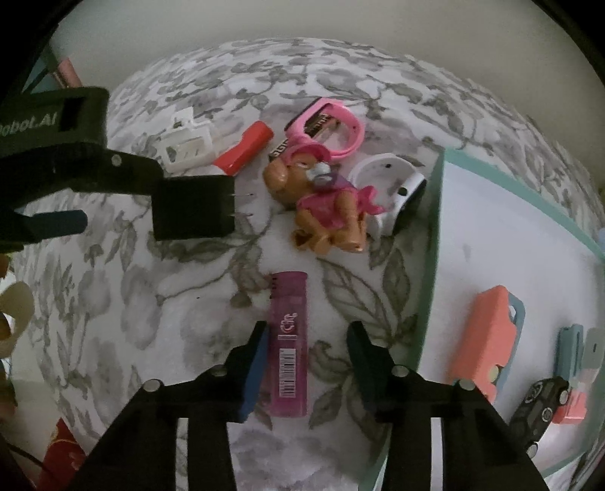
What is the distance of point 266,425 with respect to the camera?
0.110 meters

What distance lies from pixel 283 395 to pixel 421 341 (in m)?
0.074

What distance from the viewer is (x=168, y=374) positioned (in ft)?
0.399

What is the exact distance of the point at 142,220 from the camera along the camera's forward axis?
16.3 centimetres

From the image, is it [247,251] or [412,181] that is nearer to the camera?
[412,181]

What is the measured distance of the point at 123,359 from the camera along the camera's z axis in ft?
0.409

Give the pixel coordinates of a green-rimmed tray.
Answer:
(431, 264)

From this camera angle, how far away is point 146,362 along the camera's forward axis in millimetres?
124

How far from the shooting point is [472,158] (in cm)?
12.5

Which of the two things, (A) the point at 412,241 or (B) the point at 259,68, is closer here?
(A) the point at 412,241

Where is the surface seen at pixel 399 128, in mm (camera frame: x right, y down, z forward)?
(85, -127, 175)

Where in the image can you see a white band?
[393,185]

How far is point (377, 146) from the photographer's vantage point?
169 mm

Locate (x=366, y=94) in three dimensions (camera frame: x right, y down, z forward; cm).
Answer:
(6.4, -18.4, 19.3)

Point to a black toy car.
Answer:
[541,404]

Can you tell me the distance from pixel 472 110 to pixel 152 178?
0.345m

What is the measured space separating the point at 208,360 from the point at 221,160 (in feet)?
0.454

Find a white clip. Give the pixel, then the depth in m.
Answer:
[187,145], 0.157 m

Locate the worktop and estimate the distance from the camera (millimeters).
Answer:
(212, 321), 132 millimeters

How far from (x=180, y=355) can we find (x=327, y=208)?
12.6cm

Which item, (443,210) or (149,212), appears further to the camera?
(149,212)

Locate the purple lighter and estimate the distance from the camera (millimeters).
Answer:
(288, 342), 117 millimeters

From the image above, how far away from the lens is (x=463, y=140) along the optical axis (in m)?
0.167
